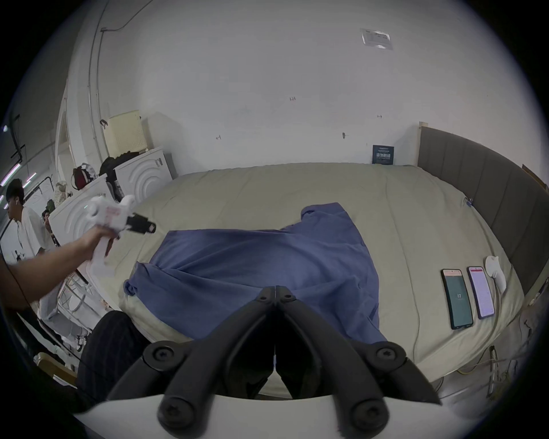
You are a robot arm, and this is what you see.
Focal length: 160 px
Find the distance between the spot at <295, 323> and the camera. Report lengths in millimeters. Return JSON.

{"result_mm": 68}

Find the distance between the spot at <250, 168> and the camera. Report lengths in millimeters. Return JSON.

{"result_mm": 1117}

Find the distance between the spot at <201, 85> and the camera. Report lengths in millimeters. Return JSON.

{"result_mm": 952}

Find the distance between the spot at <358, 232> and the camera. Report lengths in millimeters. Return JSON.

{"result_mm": 404}

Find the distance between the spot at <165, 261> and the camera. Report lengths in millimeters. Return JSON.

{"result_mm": 394}

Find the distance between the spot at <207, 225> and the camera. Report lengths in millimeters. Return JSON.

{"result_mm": 546}

